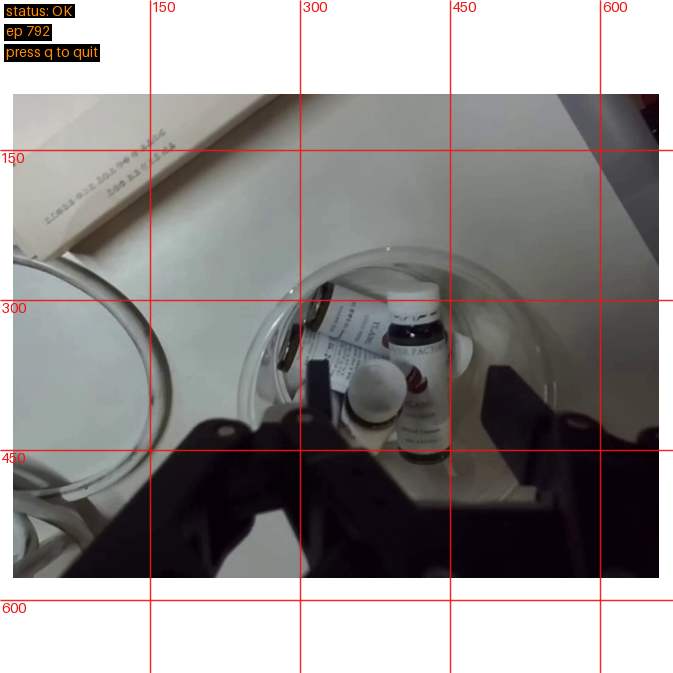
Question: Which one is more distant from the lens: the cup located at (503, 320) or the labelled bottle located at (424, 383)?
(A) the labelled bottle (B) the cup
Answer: (B) the cup

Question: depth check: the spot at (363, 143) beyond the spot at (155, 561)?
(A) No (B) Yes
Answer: (B) Yes

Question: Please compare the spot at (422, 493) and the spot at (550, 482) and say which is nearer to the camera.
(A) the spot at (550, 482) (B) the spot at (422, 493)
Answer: (A) the spot at (550, 482)

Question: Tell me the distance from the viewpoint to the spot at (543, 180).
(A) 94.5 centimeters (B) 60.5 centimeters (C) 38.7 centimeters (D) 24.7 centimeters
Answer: (D) 24.7 centimeters

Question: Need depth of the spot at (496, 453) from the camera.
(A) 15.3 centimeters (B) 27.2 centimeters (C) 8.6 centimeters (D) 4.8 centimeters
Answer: (B) 27.2 centimeters

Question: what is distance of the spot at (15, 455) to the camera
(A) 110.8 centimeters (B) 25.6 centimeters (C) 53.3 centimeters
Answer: (B) 25.6 centimeters

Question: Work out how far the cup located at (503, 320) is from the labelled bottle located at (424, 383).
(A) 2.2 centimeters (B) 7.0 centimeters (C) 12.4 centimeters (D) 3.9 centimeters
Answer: (B) 7.0 centimeters

